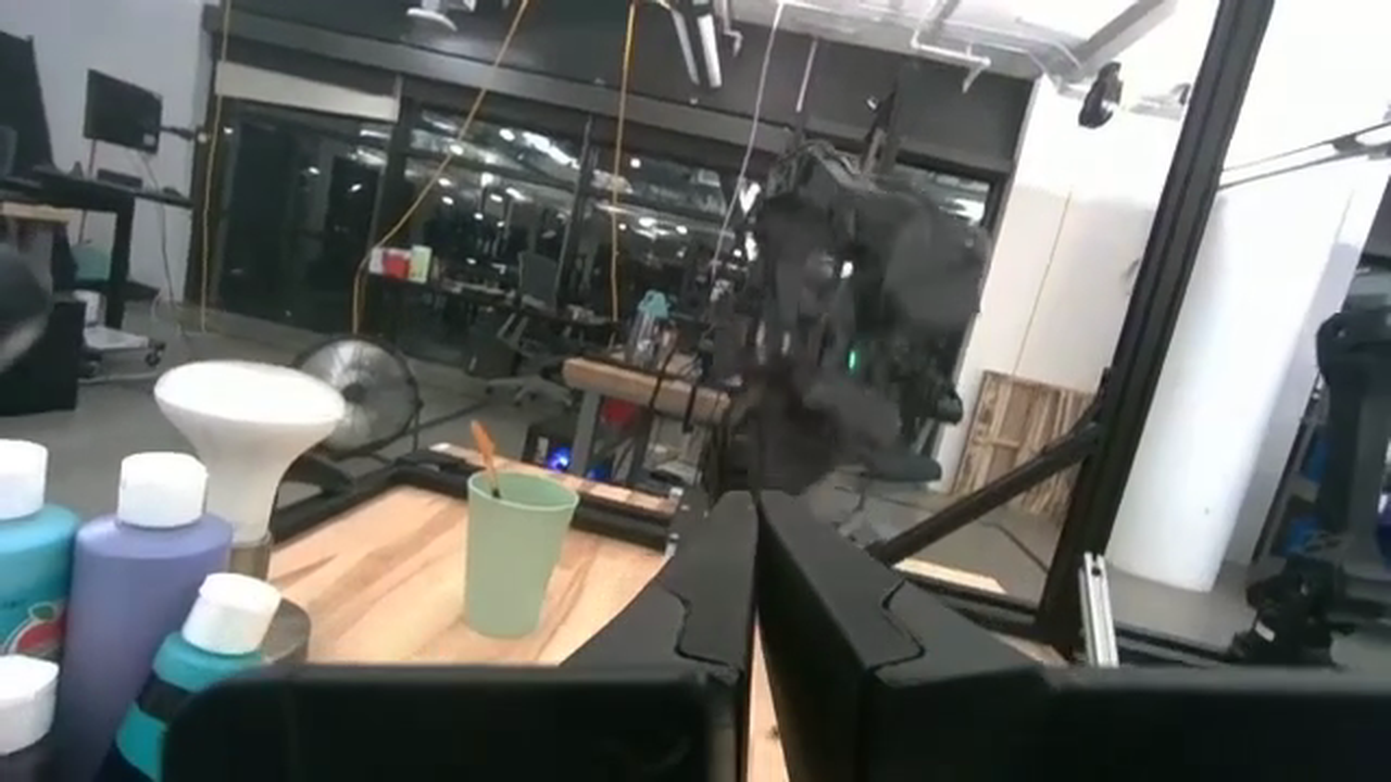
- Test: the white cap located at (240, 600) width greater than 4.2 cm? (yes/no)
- No.
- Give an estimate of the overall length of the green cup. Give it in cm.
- Roughly 12.2 cm.
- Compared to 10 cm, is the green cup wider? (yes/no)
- No.
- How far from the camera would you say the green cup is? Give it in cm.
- Roughly 49.1 cm.
